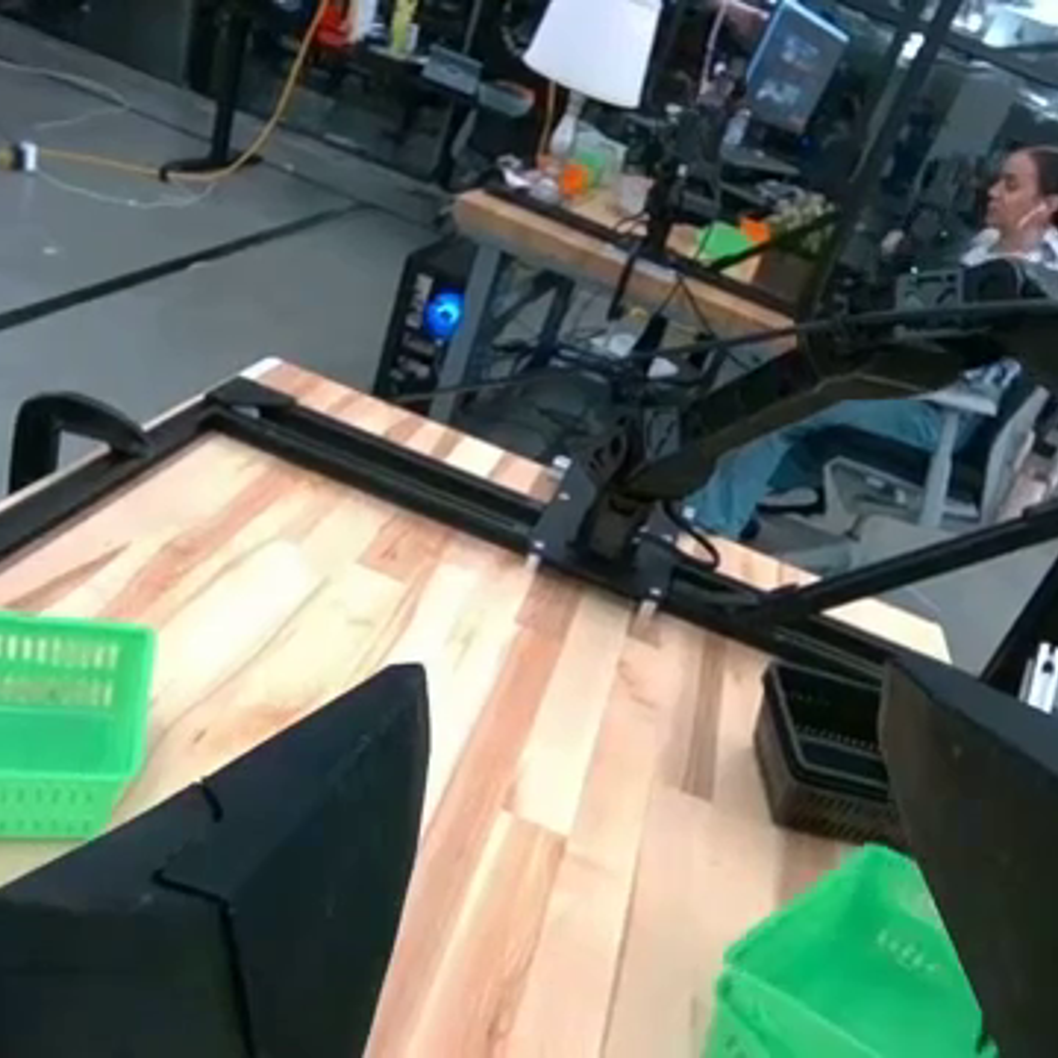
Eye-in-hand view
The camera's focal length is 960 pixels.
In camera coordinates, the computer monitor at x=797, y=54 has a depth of 356.7 cm.
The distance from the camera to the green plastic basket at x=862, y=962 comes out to 54.8 cm.
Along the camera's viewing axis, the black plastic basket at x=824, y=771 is 62.7 cm out.
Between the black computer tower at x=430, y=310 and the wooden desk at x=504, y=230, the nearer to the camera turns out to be the wooden desk.
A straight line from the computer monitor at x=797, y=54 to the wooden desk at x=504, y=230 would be 211.3 cm long.
